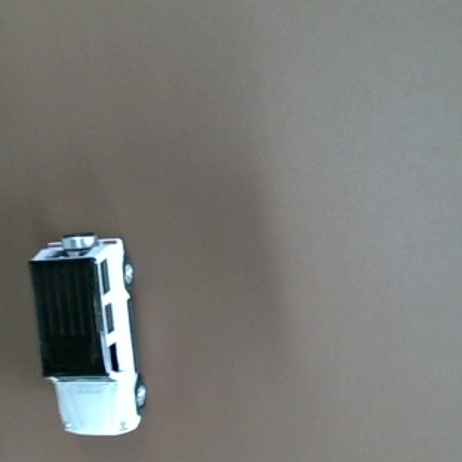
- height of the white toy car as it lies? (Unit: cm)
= 4.9
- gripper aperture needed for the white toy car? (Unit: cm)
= 5.7
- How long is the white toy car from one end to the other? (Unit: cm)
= 12.6
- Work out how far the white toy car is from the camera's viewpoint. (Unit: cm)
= 32.5
